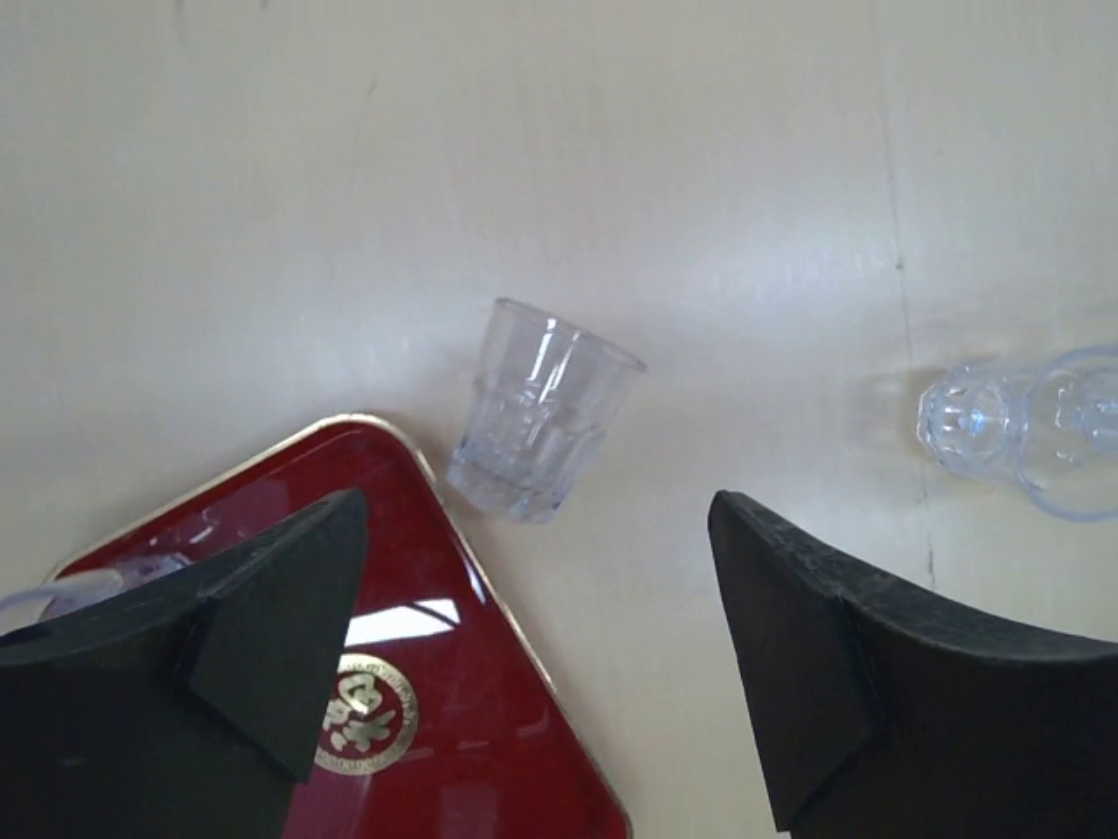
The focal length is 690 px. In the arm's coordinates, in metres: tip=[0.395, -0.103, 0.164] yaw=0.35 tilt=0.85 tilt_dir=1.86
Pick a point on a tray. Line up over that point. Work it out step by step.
Tray: pixel (448, 741)
Where the gripper would land: (525, 455)
Error right in the picture ≈ -0.035 m
Error up in the picture ≈ -0.128 m
Picture right, in the arm's axes = (cos(yaw), sin(yaw)) = (cos(0.35), sin(0.35)) = (0.939, 0.343)
Picture up, in the arm's axes = (-sin(yaw), cos(yaw)) = (-0.343, 0.939)
Move = error right × picture right + error up × picture up = -0.035 × (0.939, 0.343) + (-0.128) × (-0.343, 0.939) = (0.011, -0.132) m
Target = tip + move = (0.395, -0.103) + (0.011, -0.132) = (0.406, -0.235) m
Distance to move = √(0.011² + (-0.132)²) = 0.132 m
Lined up before moving (within 0.02 m)? 0.132 ≥ 0.02, so no
